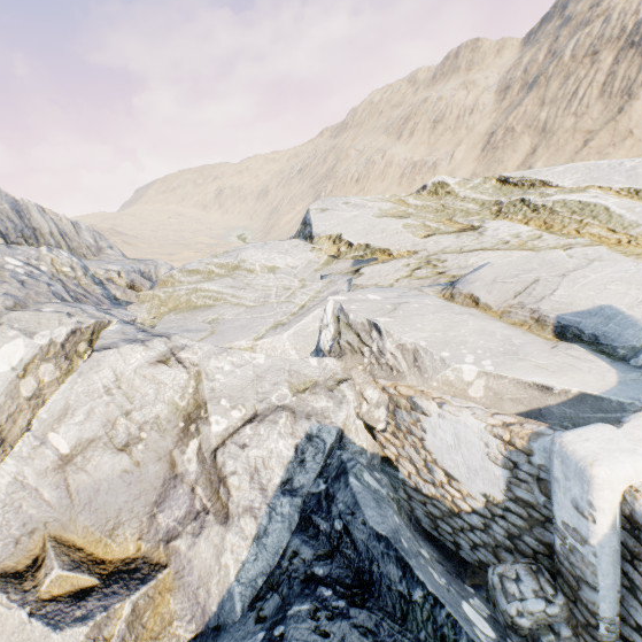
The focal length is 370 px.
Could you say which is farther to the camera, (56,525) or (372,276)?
(372,276)

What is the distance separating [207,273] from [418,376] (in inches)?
459

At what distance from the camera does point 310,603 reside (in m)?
4.21

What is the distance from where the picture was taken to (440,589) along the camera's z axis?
426 cm

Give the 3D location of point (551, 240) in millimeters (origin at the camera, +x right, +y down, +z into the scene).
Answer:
(6671, -2336, 10914)

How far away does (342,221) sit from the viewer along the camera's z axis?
15.3 metres

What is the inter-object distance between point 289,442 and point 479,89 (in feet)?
291

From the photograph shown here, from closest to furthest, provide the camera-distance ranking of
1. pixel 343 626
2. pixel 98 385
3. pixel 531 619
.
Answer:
pixel 343 626, pixel 531 619, pixel 98 385

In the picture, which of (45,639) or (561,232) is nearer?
(45,639)

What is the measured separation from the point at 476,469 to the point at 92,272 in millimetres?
16193

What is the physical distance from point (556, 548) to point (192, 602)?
4669 millimetres

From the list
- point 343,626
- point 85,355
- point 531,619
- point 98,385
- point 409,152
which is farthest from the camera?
point 409,152

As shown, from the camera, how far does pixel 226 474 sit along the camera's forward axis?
17.6ft

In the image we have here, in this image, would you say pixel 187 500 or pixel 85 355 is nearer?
pixel 187 500

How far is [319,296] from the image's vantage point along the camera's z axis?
11.6m

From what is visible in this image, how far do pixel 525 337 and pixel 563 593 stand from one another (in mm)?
3969

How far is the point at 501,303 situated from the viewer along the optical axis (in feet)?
26.5

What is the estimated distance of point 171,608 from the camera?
4.87m

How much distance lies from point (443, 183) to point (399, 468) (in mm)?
12040

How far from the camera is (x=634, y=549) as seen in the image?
3623 mm

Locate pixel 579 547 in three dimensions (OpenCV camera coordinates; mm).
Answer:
(2794, 2454, 4078)

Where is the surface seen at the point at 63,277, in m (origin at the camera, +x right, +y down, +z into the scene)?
(-8.98, -1.53, 12.50)

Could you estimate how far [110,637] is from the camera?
4423mm
